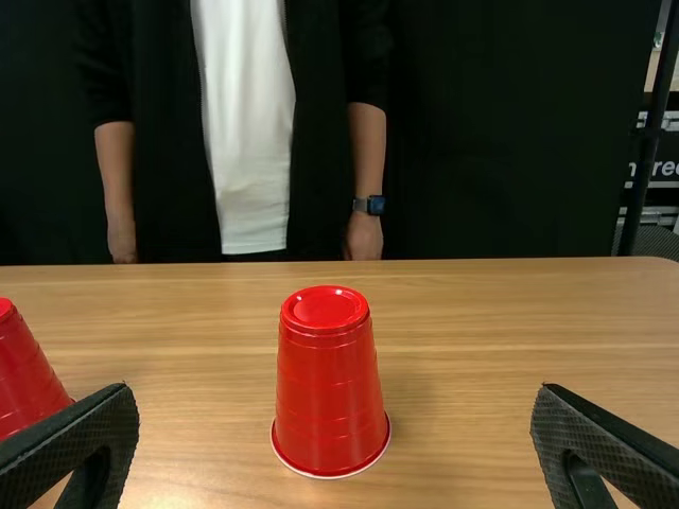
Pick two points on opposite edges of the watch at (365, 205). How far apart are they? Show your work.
Real size ≈ 5.1 cm
Edges: (353, 205), (384, 205)
Apparent size = 384 - 353 = 31 px
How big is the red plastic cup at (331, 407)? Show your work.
Real size ≈ 13.4 cm
Edges: (331, 286), (331, 477)
Apparent size = 477 - 286 = 191 px
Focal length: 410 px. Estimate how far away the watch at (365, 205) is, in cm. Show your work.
Distance = focal length * real size / apparent size = 410 * 5.1 / 31 = 67.5 cm
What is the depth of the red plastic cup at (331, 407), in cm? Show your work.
Distance = focal length * real size / apparent size = 410 * 13.4 / 191 = 28.8 cm
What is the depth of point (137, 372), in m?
0.403
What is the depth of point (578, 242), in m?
0.785
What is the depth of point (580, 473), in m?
0.081
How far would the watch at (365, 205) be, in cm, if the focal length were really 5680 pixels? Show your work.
Distance = focal length * real size / apparent size = 5680 * 5.1 / 31 = 934.5 cm
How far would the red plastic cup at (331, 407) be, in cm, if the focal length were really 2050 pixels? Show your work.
Distance = focal length * real size / apparent size = 2050 * 13.4 / 191 = 143.8 cm
